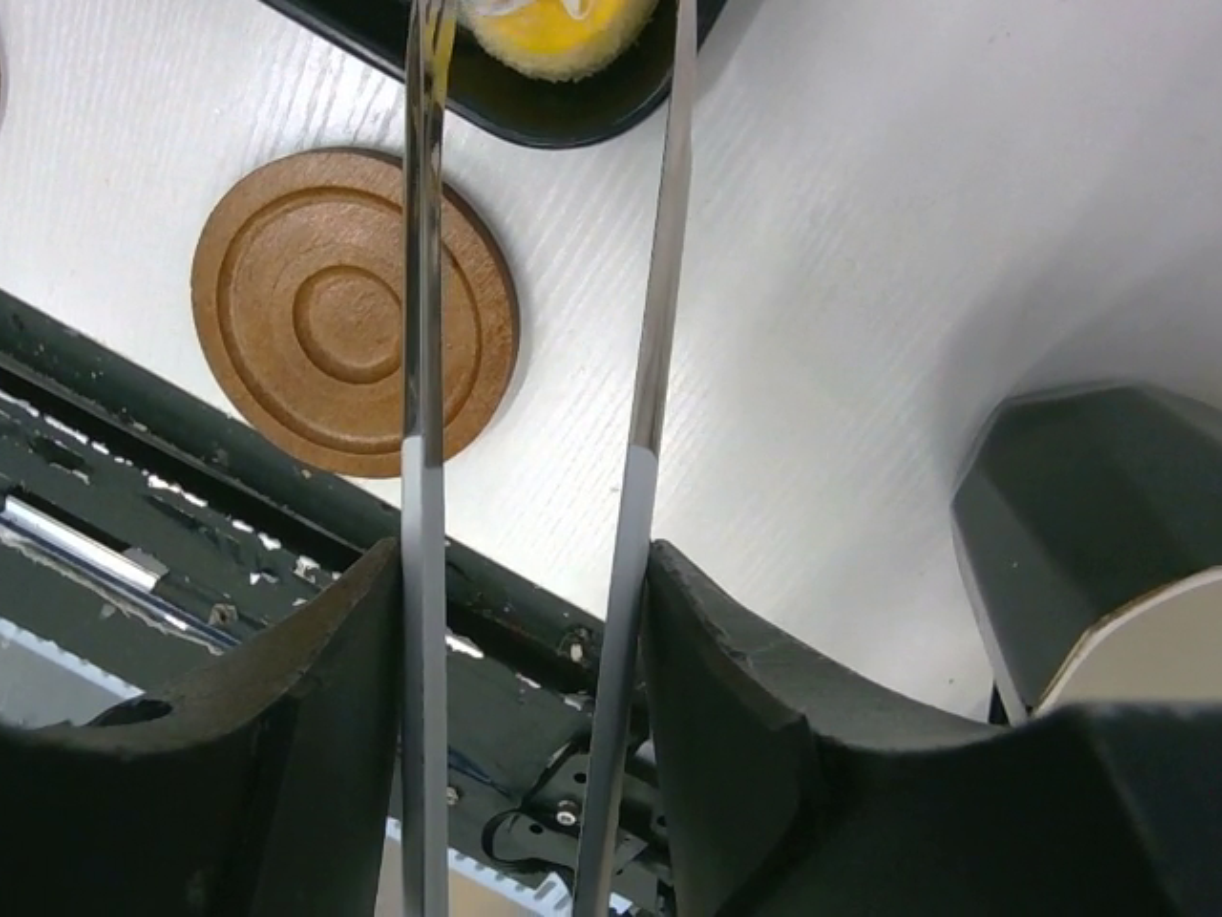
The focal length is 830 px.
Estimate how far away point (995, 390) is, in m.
0.249
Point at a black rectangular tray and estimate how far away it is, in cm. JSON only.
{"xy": [550, 115], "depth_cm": 21.9}
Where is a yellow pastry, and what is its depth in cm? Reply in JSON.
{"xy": [573, 46], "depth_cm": 20.6}
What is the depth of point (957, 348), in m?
0.245
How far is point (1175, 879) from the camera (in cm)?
3.0
